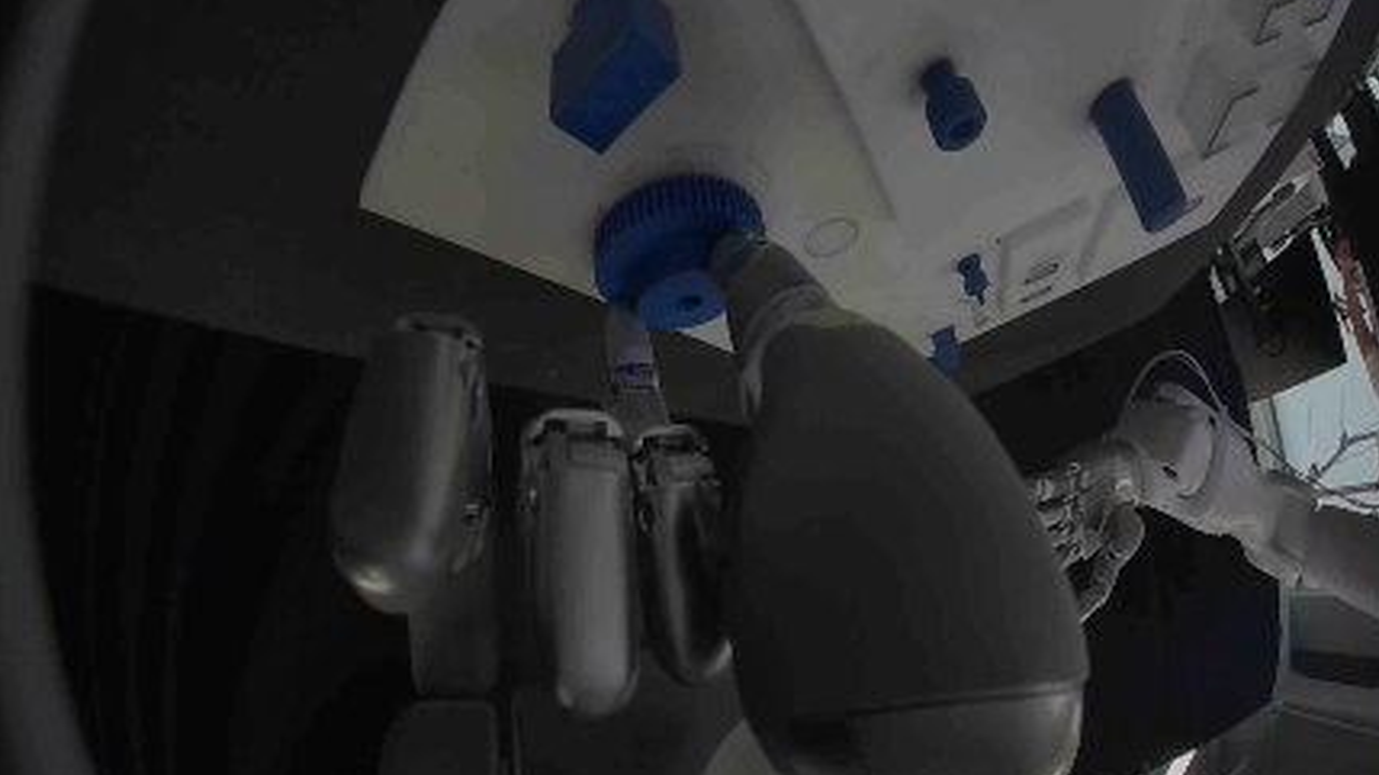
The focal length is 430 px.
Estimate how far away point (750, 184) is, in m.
0.131
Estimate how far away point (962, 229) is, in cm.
17.9
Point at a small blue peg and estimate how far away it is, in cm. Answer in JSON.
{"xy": [953, 107], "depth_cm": 8.0}
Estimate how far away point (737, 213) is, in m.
0.122
